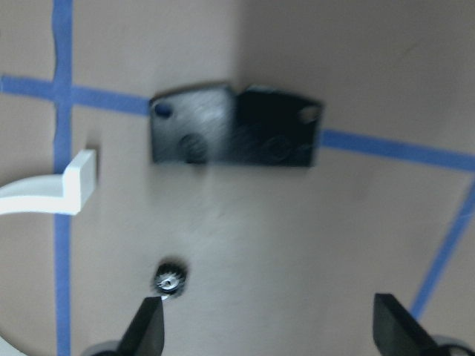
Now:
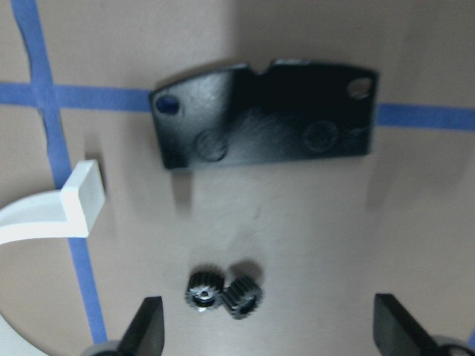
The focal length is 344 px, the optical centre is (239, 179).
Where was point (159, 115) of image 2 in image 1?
[155, 117]
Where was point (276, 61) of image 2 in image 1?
[250, 87]
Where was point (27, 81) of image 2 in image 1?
[50, 79]
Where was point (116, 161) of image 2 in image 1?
[111, 153]
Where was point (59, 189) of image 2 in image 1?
[58, 172]
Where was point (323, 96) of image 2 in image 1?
[282, 117]
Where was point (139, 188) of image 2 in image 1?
[127, 180]
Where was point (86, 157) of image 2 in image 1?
[87, 148]
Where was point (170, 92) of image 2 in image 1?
[166, 100]
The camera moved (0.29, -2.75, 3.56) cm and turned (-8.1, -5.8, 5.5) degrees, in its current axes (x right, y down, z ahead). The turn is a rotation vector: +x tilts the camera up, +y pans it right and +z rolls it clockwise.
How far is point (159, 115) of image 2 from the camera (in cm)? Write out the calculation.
Match in image 1: (155, 117)
Lens distortion: small
With the camera's turn undone = (155, 117) rotated by (8.1, 5.8, -5.5) degrees = (181, 74)
Parallax in y = 74 - 115 = -41 px
Pixels from centre = 74 - 179 = -105 px
Depth = (focal length * move down - pixels from centre * move ahead) / parallax = (344 * (-2.75) - (-105) * 3.56) / (-41) = (-946 - (-373.8)) / (-41) = -572.2 / (-41) = 14.0 cm
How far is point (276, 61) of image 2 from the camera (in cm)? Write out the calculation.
Match in image 1: (250, 87)
Lens distortion: small
With the camera's turn undone = (250, 87) rotated by (8.1, 5.8, -5.5) degrees = (275, 29)
Parallax in y = 29 - 61 = -32 px
Pixels from centre = 29 - 179 = -150 px
Depth = (focal length * move down - pixels from centre * move ahead) / parallax = (344 * (-2.75) - (-150) * 3.56) / (-32) = (-946 - (-534)) / (-32) = -412 / (-32) = 12.9 cm
